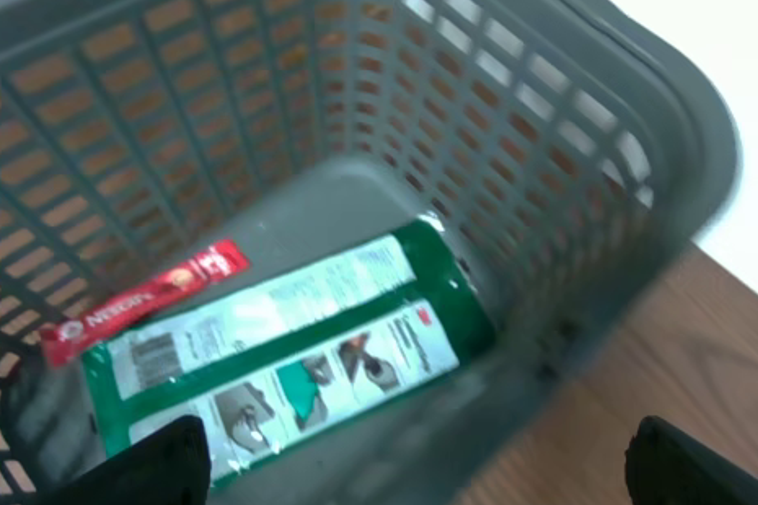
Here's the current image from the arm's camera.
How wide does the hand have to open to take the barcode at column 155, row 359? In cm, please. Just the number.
3.1

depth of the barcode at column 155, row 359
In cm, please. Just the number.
40.2

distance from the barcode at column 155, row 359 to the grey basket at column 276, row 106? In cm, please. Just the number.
21.5

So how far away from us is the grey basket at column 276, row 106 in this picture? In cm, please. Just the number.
40.9

